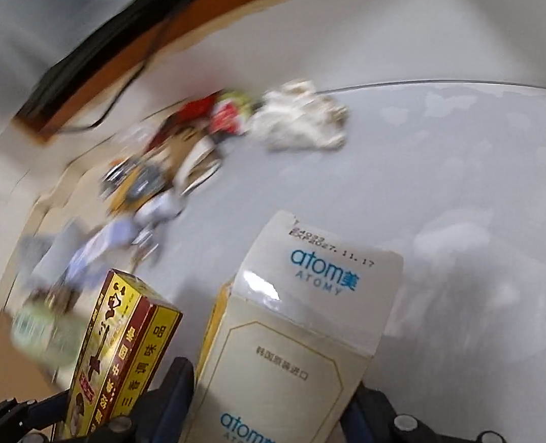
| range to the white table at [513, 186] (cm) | 15.5 |
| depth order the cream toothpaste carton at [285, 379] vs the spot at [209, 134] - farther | spot at [209, 134] |
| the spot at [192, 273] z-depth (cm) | 24.1 |
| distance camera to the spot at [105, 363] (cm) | 13.3 |
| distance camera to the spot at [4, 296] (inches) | 20.3 |
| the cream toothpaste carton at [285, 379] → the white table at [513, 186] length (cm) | 18.3 |
